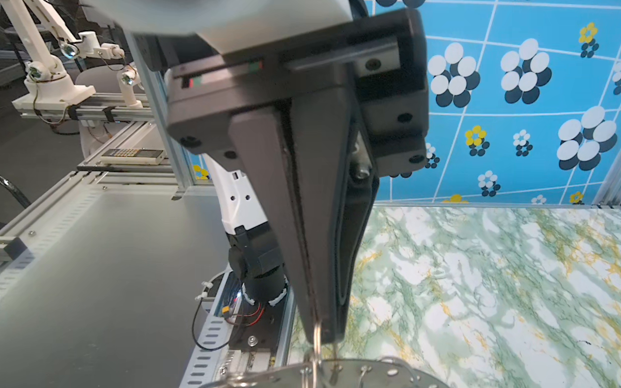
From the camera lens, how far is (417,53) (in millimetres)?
123

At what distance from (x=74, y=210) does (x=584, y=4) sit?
40.77 inches

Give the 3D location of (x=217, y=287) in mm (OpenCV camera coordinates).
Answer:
(-150, 147, 567)

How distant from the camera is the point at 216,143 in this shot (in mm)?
147

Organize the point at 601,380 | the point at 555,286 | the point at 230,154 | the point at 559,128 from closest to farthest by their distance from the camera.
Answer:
the point at 230,154 → the point at 601,380 → the point at 555,286 → the point at 559,128

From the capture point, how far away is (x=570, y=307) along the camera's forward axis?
1.607 ft

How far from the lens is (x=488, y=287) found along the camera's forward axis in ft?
1.754

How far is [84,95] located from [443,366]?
4.118 feet

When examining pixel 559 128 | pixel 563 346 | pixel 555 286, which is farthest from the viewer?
pixel 559 128

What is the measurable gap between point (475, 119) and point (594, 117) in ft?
0.827

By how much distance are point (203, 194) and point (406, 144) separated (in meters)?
0.686

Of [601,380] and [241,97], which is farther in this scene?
[601,380]

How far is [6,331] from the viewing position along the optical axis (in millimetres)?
530

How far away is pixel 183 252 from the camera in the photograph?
0.640m

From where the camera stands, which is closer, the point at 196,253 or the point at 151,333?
the point at 151,333

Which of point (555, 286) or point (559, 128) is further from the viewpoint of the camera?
point (559, 128)

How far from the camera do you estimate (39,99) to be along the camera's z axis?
3.697ft

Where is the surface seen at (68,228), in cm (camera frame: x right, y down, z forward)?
(-45.8, 6.5, 71.0)

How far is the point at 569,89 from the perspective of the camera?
0.622 m

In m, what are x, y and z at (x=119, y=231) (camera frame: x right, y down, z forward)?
(-0.361, 0.070, 0.696)

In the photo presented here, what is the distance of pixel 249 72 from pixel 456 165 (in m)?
0.708

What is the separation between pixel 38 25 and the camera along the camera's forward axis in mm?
1071

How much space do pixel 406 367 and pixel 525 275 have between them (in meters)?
0.555
